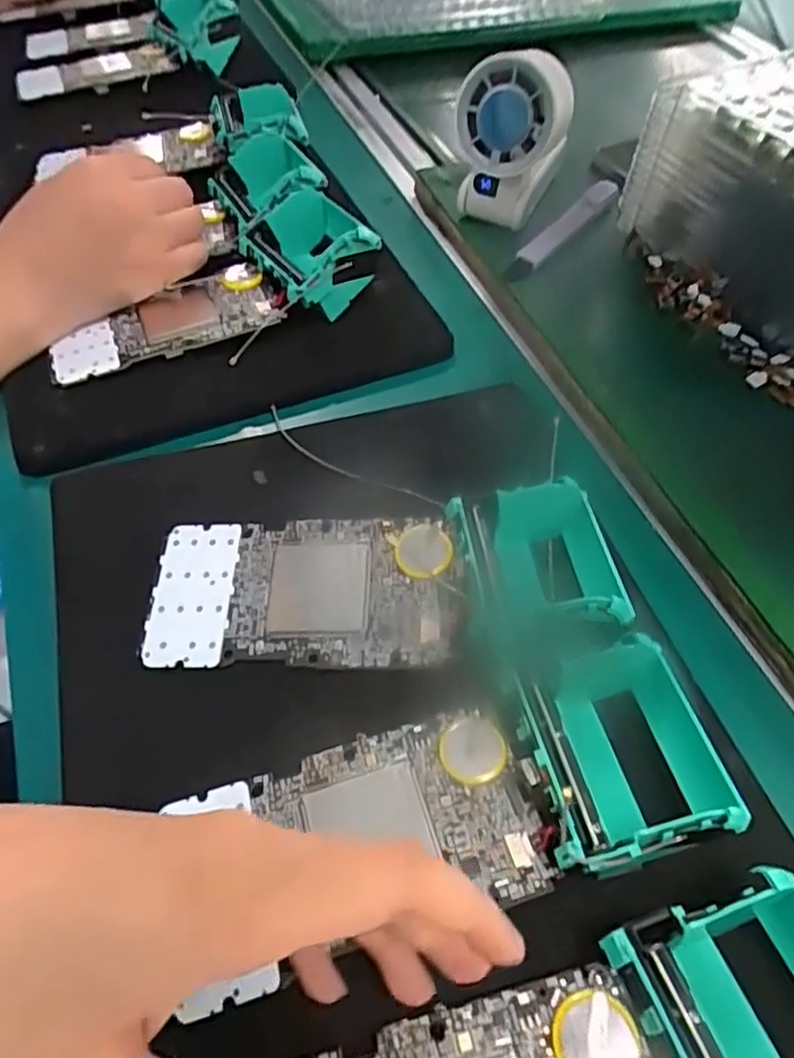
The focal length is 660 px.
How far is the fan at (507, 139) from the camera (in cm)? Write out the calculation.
Opposite edges: (531, 48), (489, 223)
Real span ≈ 11.5 cm
Span in pixels = √((531 − 489)² + (223 − 48)²) = 180 px
Distance from the camera = focal length × real span / span in pixels = 660 × 11.5 / 180 = 42.2 cm
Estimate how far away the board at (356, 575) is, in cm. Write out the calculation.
Opposite edges: (144, 625), (621, 581)
Real span ≈ 19.6 cm
Span in pixels = √((621 − 144)² + (625 − 581)²) = 479 px
Distance from the camera = focal length × real span / span in pixels = 660 × 19.6 / 479 = 27.0 cm
